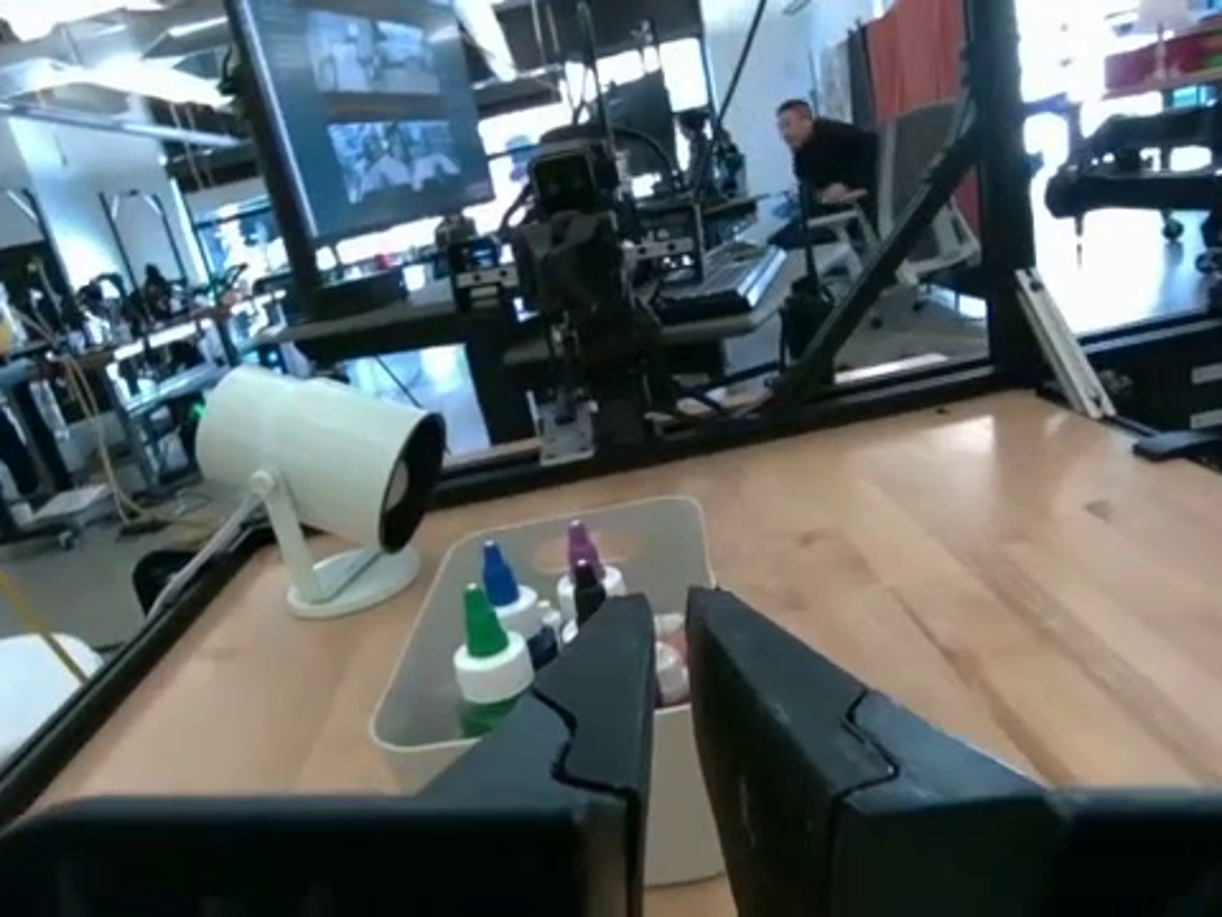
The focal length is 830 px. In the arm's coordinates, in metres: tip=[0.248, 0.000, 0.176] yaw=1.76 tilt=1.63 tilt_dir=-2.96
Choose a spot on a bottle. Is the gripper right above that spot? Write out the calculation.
Bottle: pixel (490, 658)
Going straight down, the gripper lands: below the image
Offset right in the image ≈ -0.067 m
Offset up in the image ≈ 0.171 m
Image right, in the arm's axes = (cos(yaw), sin(yaw)) = (cos(1.76), sin(1.76)) = (-0.188, 0.982)
Image up, in the arm's axes = (-sin(yaw), cos(yaw)) = (-0.982, -0.188)
Move = offset right × image right + offset up × image up = -0.067 × (-0.188, 0.982) + 0.171 × (-0.982, -0.188) = (-0.155, -0.098) m
Goal = tip + move = (0.248, 0.000) + (-0.155, -0.098) = (0.093, -0.098) m
Length of the move = √((-0.155)² + (-0.098)²) = 0.183 m
Lined up (within 0.02 m)? 0.183 ≥ 0.02, so no
